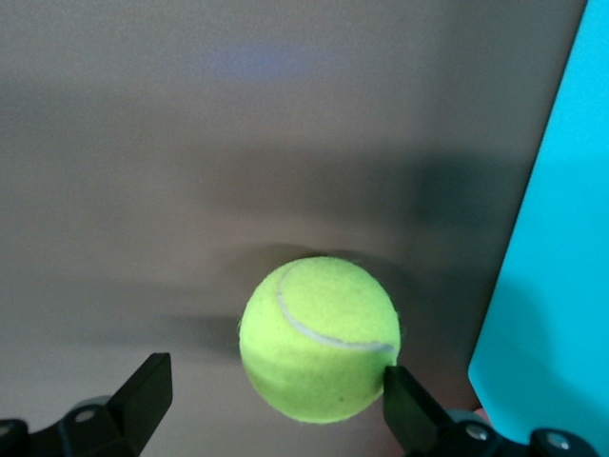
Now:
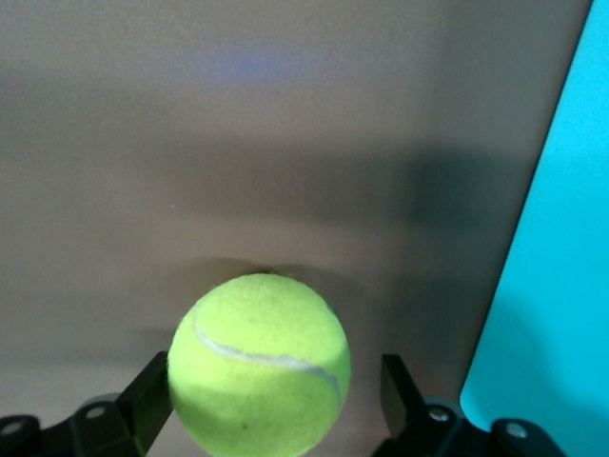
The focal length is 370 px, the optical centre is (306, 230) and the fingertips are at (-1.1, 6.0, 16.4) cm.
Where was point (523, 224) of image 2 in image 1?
[522, 219]
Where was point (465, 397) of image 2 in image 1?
[473, 379]
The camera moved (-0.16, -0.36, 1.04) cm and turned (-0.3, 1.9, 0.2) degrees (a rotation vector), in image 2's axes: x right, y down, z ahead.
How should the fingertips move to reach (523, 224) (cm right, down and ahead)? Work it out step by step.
Match in image 1: (522, 219)
Lens distortion: small
With the camera's turn undone = (522, 219) rotated by (0.3, -1.9, -0.2) degrees = (506, 217)
Parallax in x = 506 - 523 = -17 px
Pixels from centre = 506 - 306 = 200 px
Depth = (focal length · move right - pixels from centre · move ahead) / parallax = (370 · (-0.16) - 200 · 1.04) / (-17) = (-59.2 - 208) / (-17) = -267.2 / (-17) = 15.7 cm
Right of the camera = (x - centre x) · depth / focal length = (523 - 306) · 15.7 / 370 = 9.2 cm
Down from the camera = (y - centre y) · depth / focal length = (224 - 230) · 15.7 / 370 = -0.3 cm
Offset = (right, down, depth) - fingertips = (9.2, -0.3, 15.7) - (-1.1, 6.0, 16.4) = (10.3, -6.3, -0.7) cm
Would closing now pinch that exact spot? no
